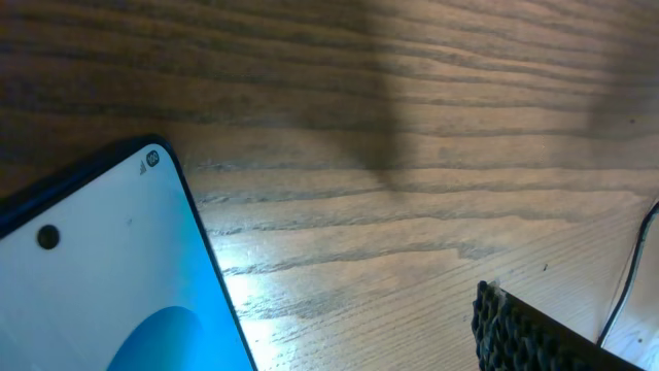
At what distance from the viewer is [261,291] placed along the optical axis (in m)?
0.110

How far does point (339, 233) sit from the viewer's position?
0.387 ft

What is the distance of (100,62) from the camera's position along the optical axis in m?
0.072

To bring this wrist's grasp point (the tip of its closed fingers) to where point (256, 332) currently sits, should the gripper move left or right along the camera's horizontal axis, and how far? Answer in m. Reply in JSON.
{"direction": "left", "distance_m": 0.025}

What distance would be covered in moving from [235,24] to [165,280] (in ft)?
0.218

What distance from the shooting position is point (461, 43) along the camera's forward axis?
11.9cm

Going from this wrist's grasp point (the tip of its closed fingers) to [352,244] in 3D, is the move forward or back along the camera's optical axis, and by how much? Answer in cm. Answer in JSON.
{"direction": "forward", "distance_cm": 2.8}

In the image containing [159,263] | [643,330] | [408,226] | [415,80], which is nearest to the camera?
[159,263]

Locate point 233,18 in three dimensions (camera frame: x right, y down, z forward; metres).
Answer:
(-0.024, -0.041, 0.081)

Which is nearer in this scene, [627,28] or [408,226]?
[408,226]

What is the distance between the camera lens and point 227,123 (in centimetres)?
8.8

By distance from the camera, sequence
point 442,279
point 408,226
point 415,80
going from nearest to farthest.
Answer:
point 415,80 → point 408,226 → point 442,279

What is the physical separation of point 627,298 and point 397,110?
326mm

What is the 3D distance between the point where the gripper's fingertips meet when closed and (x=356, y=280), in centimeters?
3.6

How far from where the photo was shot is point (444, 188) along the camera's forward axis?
0.137 m

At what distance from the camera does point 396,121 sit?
0.115 m

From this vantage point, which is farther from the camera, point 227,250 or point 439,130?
point 439,130

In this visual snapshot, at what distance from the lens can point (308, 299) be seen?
0.396 feet

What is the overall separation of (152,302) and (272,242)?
0.036 metres

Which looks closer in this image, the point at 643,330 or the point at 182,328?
the point at 182,328

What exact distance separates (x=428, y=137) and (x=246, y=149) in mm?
68

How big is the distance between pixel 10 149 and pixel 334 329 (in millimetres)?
112

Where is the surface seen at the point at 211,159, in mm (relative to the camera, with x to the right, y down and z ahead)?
(-32, -7, 89)

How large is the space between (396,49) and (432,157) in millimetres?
43

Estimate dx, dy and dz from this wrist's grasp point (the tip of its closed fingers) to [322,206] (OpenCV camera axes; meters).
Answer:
(-0.002, -0.027, 0.016)

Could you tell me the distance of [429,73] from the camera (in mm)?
116

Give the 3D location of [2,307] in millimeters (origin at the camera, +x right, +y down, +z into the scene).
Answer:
(-61, 23, 62)
